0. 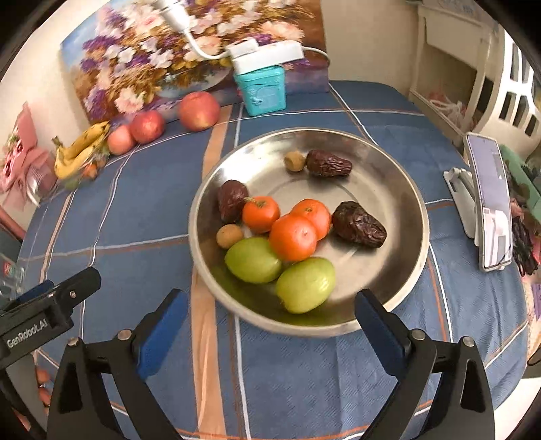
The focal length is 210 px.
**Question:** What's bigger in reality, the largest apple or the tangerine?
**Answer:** largest apple

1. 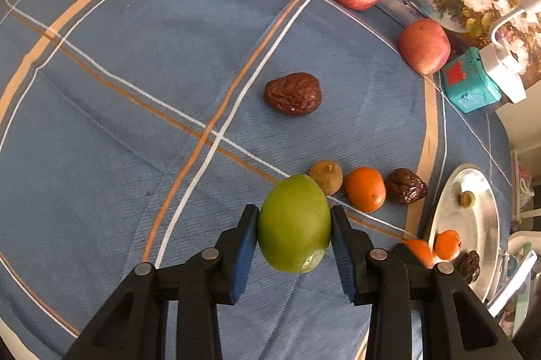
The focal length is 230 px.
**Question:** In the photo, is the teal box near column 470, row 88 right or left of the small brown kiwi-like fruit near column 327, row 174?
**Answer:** right

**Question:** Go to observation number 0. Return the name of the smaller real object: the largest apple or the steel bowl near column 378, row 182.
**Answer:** largest apple

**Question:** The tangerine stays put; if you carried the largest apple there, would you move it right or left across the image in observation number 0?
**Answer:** right

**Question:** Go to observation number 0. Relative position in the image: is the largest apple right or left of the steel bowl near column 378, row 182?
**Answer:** left

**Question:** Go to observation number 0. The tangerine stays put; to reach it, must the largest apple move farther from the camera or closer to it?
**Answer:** closer

